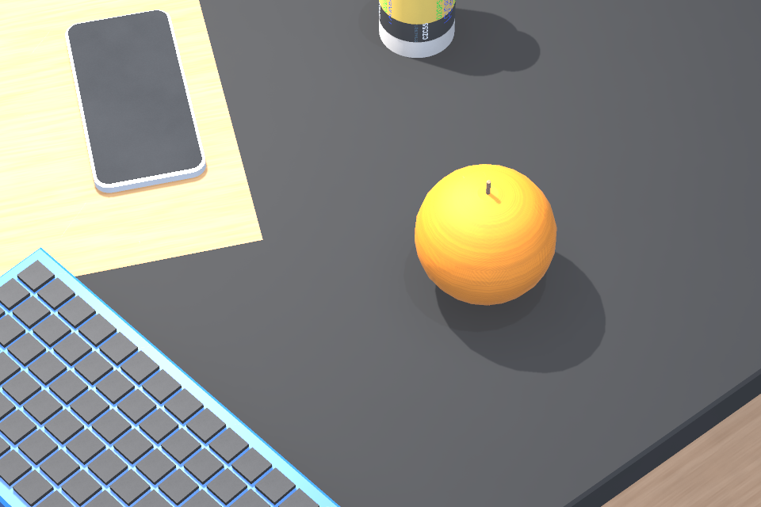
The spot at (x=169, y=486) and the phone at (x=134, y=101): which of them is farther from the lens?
phone at (x=134, y=101)

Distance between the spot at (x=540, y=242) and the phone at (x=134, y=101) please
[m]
0.30

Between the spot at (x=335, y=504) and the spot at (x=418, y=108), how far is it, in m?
0.31

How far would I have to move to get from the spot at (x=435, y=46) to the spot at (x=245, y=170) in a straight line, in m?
0.16

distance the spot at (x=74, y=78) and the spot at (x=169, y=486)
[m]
0.33

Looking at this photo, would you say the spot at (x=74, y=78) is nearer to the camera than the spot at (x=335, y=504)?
No.

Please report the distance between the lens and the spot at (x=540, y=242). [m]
1.14

